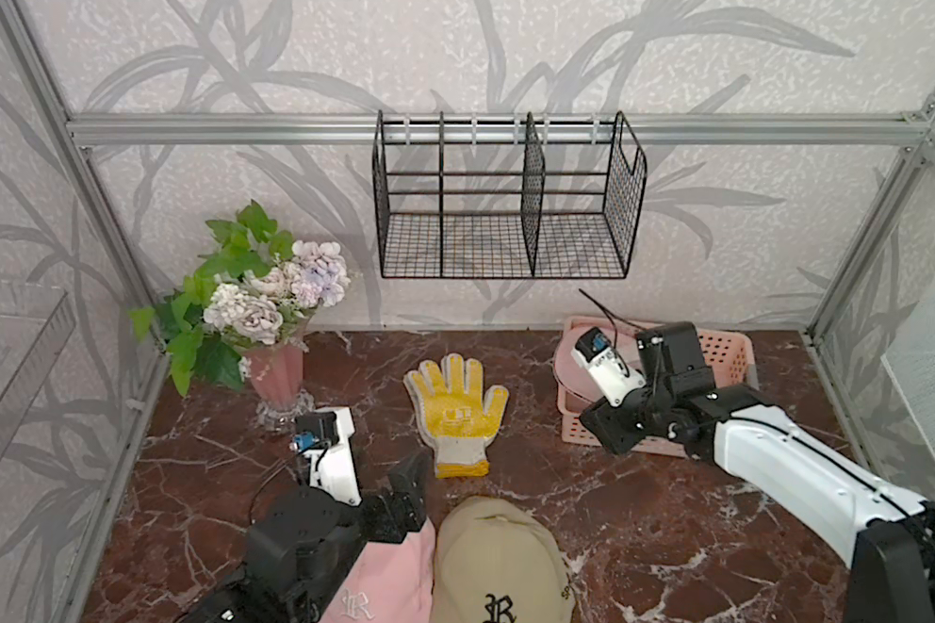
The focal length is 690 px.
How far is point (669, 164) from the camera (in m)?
1.038
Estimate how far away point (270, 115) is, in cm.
96.1
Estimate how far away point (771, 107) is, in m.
0.971
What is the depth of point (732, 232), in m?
1.133
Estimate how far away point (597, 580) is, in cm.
93.3
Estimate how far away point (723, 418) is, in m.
0.649
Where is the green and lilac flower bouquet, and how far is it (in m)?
(249, 303), 0.843 m
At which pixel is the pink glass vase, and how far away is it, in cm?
(285, 404), 107.1 cm
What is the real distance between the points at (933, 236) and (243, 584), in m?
1.023
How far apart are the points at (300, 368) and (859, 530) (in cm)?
76.8
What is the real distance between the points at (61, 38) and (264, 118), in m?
0.257
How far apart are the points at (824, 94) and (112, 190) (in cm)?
103.4
